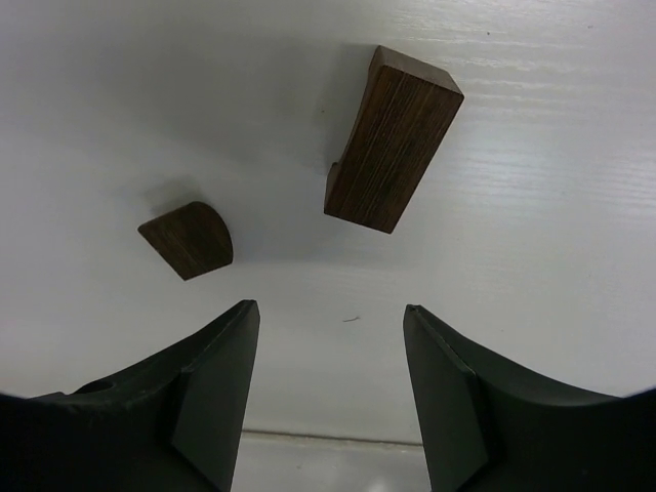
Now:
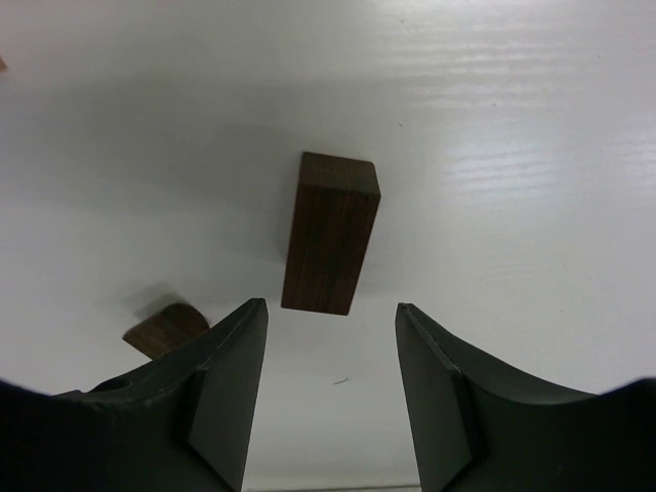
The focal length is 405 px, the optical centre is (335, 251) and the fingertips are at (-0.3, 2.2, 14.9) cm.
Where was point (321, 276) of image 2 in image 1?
[377, 181]
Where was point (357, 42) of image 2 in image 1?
out of view
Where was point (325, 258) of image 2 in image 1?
[387, 161]
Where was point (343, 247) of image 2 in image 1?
[410, 151]
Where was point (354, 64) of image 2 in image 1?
out of view
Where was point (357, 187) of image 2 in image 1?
[440, 83]
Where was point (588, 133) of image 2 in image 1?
out of view
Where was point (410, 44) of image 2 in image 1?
out of view
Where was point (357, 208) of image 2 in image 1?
[436, 106]
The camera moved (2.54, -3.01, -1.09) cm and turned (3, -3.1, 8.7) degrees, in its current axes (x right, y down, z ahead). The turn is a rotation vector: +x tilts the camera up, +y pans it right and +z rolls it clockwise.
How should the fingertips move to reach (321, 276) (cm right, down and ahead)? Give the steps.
Same point in image 1: (377, 181)
Lens distortion: small
Corrected for the turn = (377, 181) rotated by (-3, 3.1, -8.7) degrees = (389, 195)
Shift in y = 195 − 276 = -81 px
Pixels from centre = 195 − 251 = -56 px
Depth = (focal length × move down − pixels from centre × move ahead) / shift = (405 × (-3.01) − (-56) × (-1.09)) / (-81) = (-1219.05 − 61.04) / (-81) = -1280.09 / (-81) = 15.8 cm
Right of the camera = (x − centre x) × depth / focal length = (321 − 335) × 15.8 / 405 = -0.5 cm
Down from the camera = (y − centre y) × depth / focal length = (276 − 251) × 15.8 / 405 = 1.0 cm
Offset = (right, down, depth) − fingertips = (-0.5, 1.0, 15.8) − (-0.3, 2.2, 14.9) = (-0.2, -1.2, 0.9) cm
Between the fingers? maybe
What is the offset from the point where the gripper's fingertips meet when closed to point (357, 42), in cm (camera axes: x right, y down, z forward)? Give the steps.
Same point in image 1: out of view, so can't triangulate
Estimated depth ≈ 13.8 cm
Right of the camera = (x − centre x) × depth / focal length = (357 − 335) × 13.8 / 405 = 0.7 cm
Down from the camera = (y − centre y) × depth / focal length = (42 − 251) × 13.8 / 405 = -7.1 cm
Offset = (right, down, depth) − fingertips = (0.7, -7.1, 13.8) − (-0.3, 2.2, 14.9) = (1.0, -9.3, -1.1) cm
Between the fingers? no
